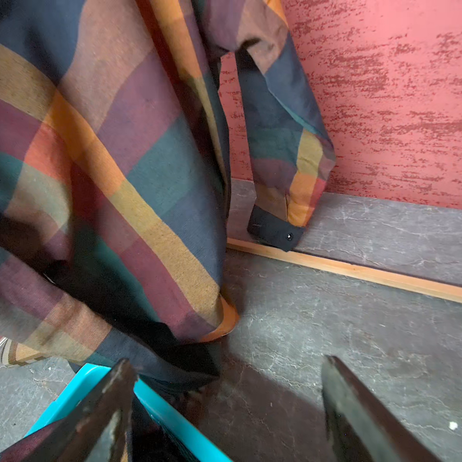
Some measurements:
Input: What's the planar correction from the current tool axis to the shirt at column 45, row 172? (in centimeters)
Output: left: 11.7cm, then up: 4.2cm
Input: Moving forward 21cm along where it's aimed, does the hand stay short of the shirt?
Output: no
